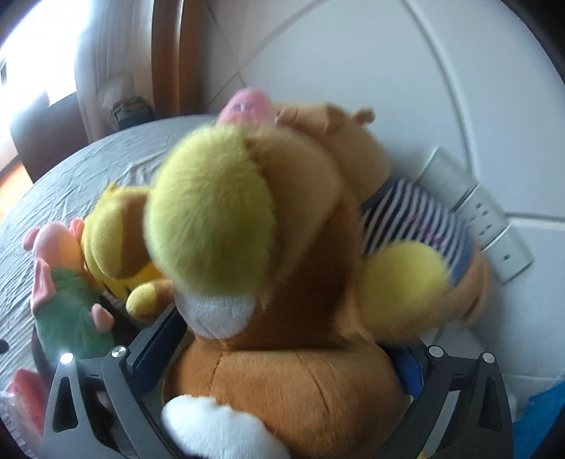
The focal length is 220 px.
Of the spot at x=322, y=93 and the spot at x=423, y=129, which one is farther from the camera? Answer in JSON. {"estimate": "spot at x=322, y=93"}
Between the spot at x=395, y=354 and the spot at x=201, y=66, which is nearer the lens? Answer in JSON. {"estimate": "spot at x=395, y=354"}
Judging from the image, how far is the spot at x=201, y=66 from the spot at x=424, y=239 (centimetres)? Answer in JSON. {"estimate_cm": 67.8}
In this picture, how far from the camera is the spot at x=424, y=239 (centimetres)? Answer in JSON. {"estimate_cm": 21.2}
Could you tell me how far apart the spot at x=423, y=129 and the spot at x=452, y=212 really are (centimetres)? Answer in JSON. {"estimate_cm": 13.2}
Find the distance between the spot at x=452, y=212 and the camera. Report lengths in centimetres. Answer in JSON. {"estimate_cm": 25.1}
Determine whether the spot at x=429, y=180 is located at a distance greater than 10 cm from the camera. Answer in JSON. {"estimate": true}
